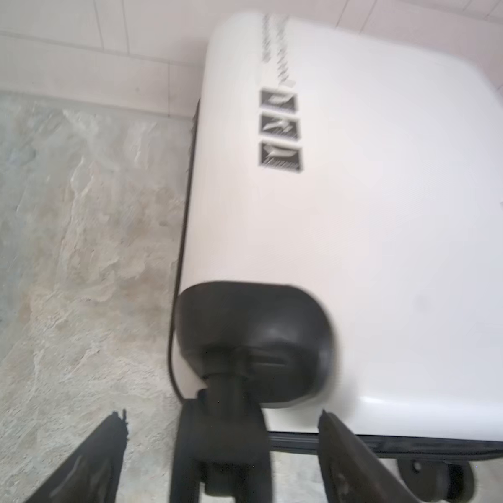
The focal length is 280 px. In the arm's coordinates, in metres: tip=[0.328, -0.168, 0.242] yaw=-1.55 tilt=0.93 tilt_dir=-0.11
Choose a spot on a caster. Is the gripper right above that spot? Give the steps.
Caster: at (437, 480)
Going straight down, the gripper lands at: (207, 426)
Gap right in the image ≈ 0.253 m
Gap up in the image ≈ -0.054 m
Image right, in the arm's axes = (cos(yaw), sin(yaw)) = (cos(-1.55), sin(-1.55)) = (0.021, -1.000)
Image up, in the arm's axes = (-sin(yaw), cos(yaw)) = (1.000, 0.021)
Move = gap right × image right + gap up × image up = 0.253 × (0.021, -1.000) + (-0.054) × (1.000, 0.021) = (-0.049, -0.254) m
Target = tip + move = (0.328, -0.168) + (-0.049, -0.254) = (0.279, -0.422) m
Distance to move = √((-0.049)² + (-0.254)²) = 0.259 m
Lined up (within 0.02 m)? 0.259 ≥ 0.02, so no
